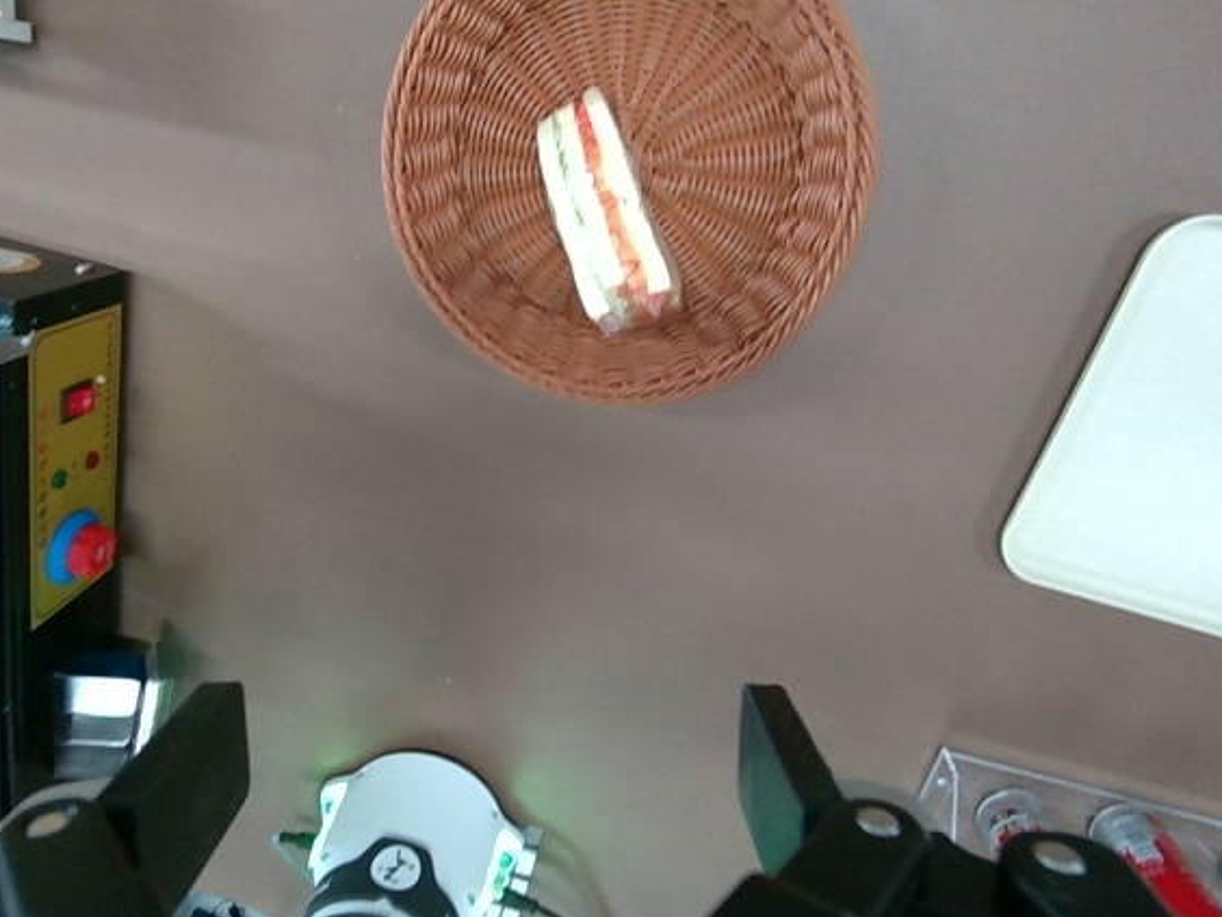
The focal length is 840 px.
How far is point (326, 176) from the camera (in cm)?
58.2
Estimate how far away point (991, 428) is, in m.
0.578
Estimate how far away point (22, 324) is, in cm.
52.2
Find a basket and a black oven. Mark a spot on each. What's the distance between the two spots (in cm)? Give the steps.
Basket: pixel (848, 113), depth ≈ 47.3 cm
Black oven: pixel (72, 471), depth ≈ 61.0 cm
Offset across the image ≈ 56.0 cm
Depth offset = 61.0 - 47.3 = 13.7 cm
Total distance = √(offset across the image² + depth offset²) = √(56.0² + 13.7²) = 57.7 cm
